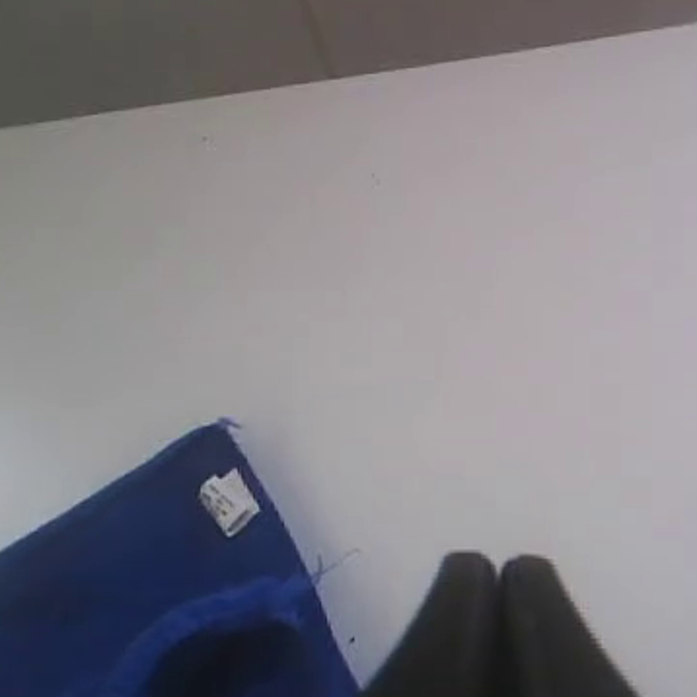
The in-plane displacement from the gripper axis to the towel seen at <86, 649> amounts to 16.1cm left and 16.7cm down.
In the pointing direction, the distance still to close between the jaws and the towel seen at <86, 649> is 22.9cm.
